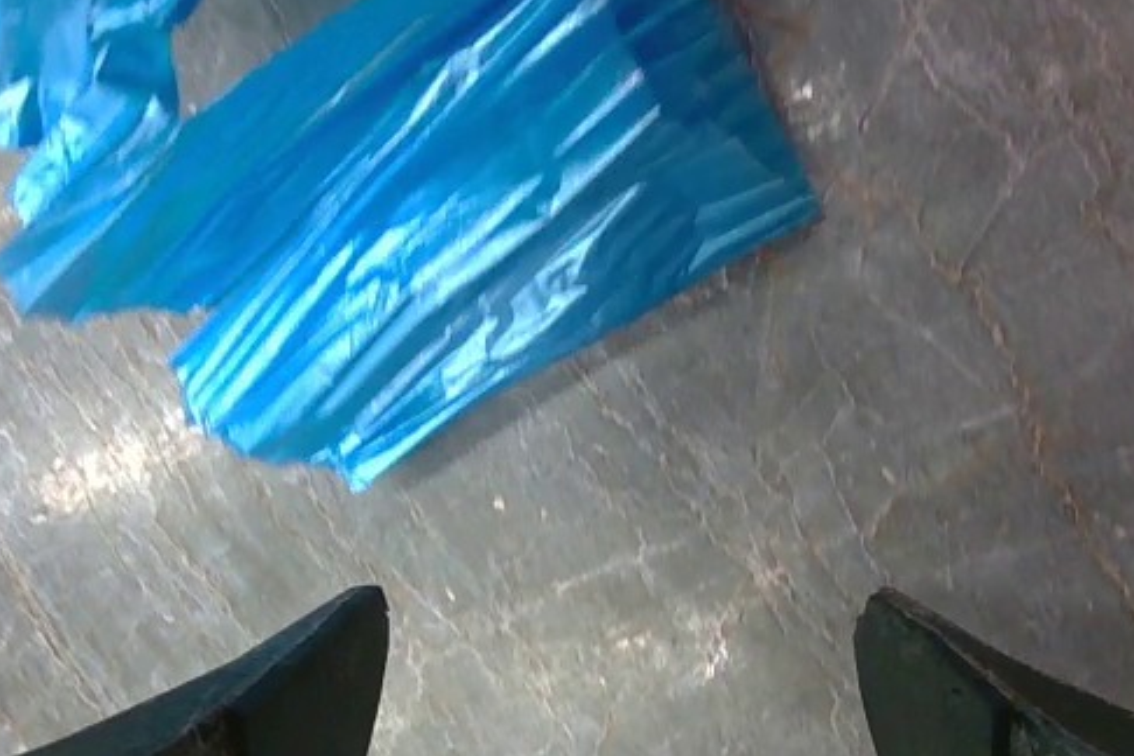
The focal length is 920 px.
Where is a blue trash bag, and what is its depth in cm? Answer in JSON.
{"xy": [523, 143], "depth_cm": 14.5}
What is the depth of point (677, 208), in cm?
16.0
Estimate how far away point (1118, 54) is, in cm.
14.7
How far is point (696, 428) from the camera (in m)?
0.184
